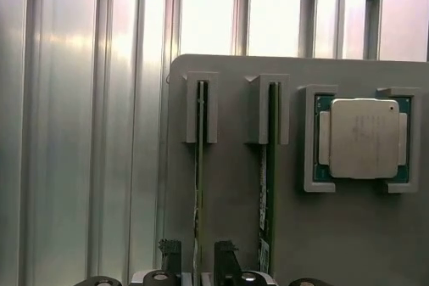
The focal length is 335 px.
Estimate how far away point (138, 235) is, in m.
0.197
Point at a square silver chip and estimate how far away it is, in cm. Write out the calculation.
Position in the image: (363, 138)
Edges: (363, 179), (366, 98)
Size in the image = sqrt((366 - 363)**2 + (179 - 98)**2) = 81 px
Physical size ~ 4.3 cm
Depth = focal length * physical size / size in the image = 335 * 4.3 / 81 = 17.8 cm
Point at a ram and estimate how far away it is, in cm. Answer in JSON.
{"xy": [199, 185], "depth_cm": 17.0}
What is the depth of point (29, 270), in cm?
19.4
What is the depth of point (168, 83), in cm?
19.7
